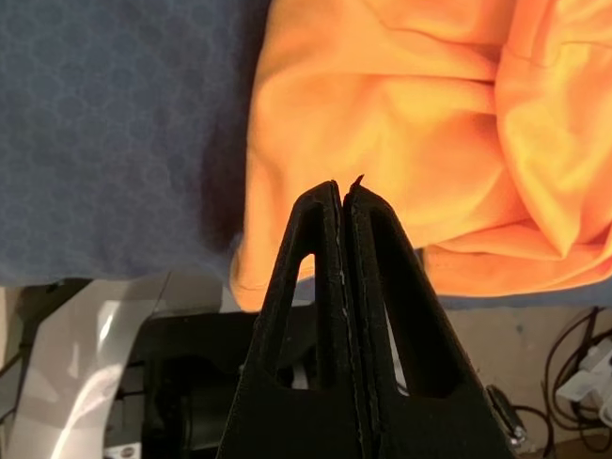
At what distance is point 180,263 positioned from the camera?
22.7 cm

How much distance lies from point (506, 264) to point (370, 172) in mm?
78

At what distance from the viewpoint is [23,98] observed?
0.522ft

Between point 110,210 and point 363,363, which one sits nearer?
point 363,363

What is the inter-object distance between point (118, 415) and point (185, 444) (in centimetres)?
9.7

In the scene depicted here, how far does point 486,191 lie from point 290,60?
88mm

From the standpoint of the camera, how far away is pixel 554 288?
24.2 cm

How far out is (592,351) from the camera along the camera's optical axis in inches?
47.43

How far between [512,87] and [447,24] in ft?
0.09

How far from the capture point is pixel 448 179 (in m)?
0.21

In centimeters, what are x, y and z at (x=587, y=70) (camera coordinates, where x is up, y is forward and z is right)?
(5.0, 19.3, 8.8)

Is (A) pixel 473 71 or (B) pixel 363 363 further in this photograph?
(A) pixel 473 71

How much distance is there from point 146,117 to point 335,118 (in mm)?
55

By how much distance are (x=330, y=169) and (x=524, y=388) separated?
1.13 metres

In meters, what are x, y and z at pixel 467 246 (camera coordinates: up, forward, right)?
(-0.007, 0.241, 0.063)

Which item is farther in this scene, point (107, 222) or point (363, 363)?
point (107, 222)

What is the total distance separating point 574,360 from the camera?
122.0 cm

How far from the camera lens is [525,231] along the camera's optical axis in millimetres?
231

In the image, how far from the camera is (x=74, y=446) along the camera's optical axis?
1.862 ft

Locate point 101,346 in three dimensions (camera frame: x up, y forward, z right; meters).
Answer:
(-0.106, 0.547, -0.184)

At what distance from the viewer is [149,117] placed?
0.572ft
